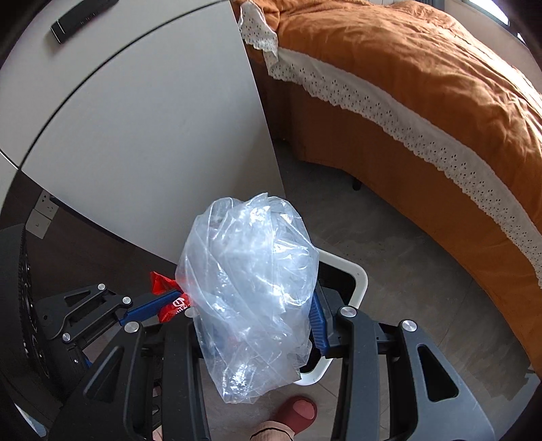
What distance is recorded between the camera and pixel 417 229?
57.4 centimetres

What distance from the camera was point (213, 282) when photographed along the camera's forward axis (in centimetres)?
8.1

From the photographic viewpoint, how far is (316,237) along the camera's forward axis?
63.9 centimetres

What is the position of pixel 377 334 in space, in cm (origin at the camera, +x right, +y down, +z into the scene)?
(4.4, 4.5, 6.7)

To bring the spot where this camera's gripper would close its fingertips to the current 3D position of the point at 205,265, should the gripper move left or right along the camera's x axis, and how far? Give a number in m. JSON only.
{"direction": "left", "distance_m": 0.028}

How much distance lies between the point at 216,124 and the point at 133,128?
0.430 feet

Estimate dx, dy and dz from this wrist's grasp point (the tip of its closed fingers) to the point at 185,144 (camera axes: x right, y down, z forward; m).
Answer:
(-0.125, -0.151, 0.142)

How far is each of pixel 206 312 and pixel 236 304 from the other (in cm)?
1.3

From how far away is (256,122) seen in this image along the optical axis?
1.124ft

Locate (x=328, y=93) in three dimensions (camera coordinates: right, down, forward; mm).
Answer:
(116, -256, 343)

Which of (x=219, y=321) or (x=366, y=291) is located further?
(x=366, y=291)

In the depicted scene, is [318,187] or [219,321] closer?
[219,321]

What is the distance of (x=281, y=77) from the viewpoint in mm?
372

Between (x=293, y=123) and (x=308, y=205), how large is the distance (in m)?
0.28

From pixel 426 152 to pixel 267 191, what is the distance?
14.82 inches

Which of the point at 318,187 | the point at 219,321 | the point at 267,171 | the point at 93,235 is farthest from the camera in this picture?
the point at 93,235

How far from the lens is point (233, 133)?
32.4 cm

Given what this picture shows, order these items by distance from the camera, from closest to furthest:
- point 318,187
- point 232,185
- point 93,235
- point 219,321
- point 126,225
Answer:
1. point 219,321
2. point 126,225
3. point 232,185
4. point 318,187
5. point 93,235

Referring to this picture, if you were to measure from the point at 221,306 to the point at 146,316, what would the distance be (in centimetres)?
10.0

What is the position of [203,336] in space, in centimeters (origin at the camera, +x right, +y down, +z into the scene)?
(-2.7, 4.5, 7.1)

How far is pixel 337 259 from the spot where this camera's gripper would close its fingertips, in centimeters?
20.8

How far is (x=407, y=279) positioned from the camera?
0.52 metres

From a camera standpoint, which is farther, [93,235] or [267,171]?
[93,235]

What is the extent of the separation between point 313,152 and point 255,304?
21.68 inches

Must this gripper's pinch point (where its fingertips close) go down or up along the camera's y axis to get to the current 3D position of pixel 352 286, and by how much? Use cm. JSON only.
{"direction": "down", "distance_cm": 6.4}

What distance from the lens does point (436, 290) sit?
1.569ft

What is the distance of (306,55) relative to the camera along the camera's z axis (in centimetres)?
30.5
